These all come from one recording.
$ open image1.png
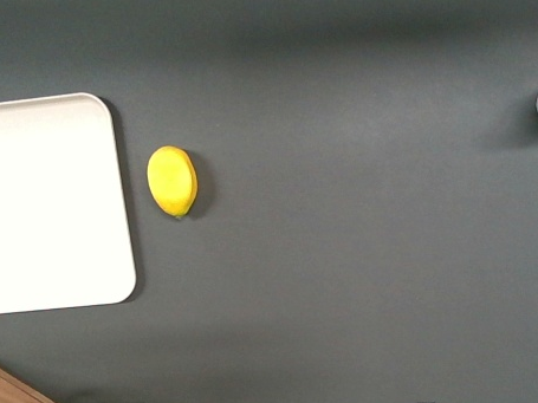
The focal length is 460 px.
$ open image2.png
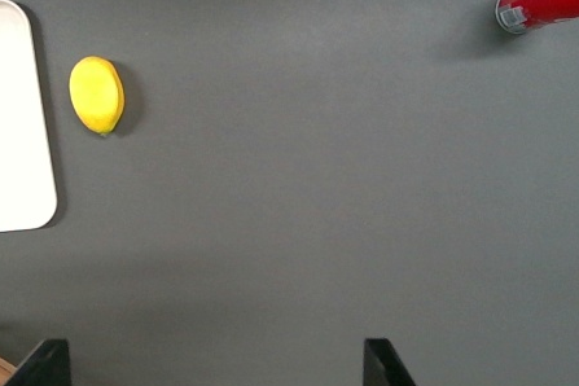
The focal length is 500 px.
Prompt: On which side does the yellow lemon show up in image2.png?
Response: left

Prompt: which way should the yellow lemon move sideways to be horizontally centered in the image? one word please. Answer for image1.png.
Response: right

